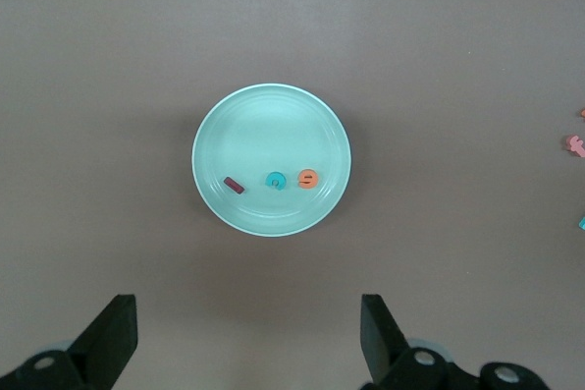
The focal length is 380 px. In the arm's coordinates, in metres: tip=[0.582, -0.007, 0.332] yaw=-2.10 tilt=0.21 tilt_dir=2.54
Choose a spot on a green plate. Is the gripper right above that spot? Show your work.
Green plate: pixel (251, 130)
Spot straight below the gripper: (268, 131)
Offset right in the image ≈ -0.021 m
Offset up in the image ≈ 0.003 m
Image right, in the arm's axes = (cos(yaw), sin(yaw)) = (cos(-2.10), sin(-2.10)) = (-0.505, -0.863)
Image up, in the arm's axes = (-sin(yaw), cos(yaw)) = (0.863, -0.505)
Move = offset right * image right + offset up * image up = -0.021 * (-0.505, -0.863) + 0.003 * (0.863, -0.505) = (0.013, 0.017) m
New position = tip + move = (0.582, -0.007) + (0.013, 0.017) = (0.595, 0.010) m
Length of the move = sqrt(0.013^2 + 0.017^2) = 0.021 m
Lined up (within 0.02 m)? 0.021 >= 0.02, so no
